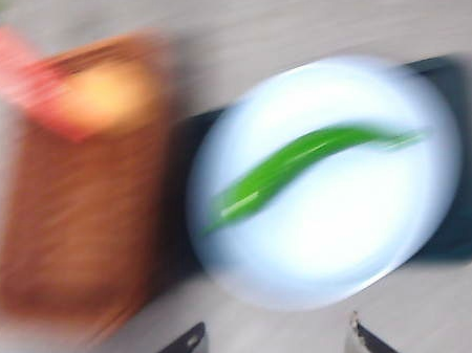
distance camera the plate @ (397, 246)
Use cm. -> Roughly 34.1cm
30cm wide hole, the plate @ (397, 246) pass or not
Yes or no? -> Yes
